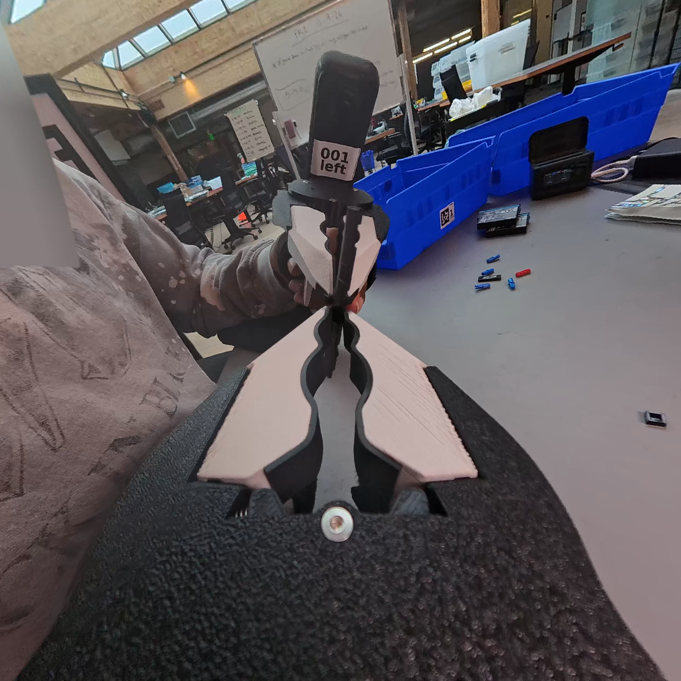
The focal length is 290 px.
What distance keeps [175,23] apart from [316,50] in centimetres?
540.6

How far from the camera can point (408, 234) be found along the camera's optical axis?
41.5 cm

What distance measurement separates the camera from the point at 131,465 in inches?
8.15

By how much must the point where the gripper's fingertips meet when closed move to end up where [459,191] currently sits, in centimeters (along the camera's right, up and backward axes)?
(19.1, 22.6, -30.8)

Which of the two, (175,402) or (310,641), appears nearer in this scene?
(310,641)

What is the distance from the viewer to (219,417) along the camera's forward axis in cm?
7.7

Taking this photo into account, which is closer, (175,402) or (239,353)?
(175,402)

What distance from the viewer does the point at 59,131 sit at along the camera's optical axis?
56.3 centimetres

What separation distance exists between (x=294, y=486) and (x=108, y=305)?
0.260 m

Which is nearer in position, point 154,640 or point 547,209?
point 154,640

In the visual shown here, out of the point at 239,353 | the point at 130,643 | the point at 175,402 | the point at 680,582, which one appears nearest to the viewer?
the point at 130,643

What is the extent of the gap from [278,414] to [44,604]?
199 mm

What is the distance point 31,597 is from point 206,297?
0.327 metres

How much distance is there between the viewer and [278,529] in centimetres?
5.1

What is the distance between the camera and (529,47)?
10.997ft

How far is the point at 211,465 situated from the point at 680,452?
0.229 m

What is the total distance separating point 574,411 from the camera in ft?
0.610

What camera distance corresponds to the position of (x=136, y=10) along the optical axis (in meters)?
3.887

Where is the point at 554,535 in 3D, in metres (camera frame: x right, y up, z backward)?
(0.040, -0.037, -0.054)

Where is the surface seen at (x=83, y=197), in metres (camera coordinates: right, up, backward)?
(-0.245, 0.136, -0.273)

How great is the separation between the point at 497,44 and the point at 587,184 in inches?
171.98

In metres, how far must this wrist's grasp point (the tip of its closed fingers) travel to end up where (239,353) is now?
0.284

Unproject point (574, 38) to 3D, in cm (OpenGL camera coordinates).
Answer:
(335.1, 433.3, -409.9)

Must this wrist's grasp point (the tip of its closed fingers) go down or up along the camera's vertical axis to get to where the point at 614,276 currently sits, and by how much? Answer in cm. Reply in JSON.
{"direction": "up", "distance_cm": 4.7}

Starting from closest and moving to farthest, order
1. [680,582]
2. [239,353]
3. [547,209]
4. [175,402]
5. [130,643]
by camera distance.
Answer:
[130,643] < [680,582] < [175,402] < [239,353] < [547,209]

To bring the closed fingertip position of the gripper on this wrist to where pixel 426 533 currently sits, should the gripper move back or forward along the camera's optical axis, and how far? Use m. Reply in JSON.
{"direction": "back", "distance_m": 0.102}

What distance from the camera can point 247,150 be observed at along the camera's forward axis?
213.9cm
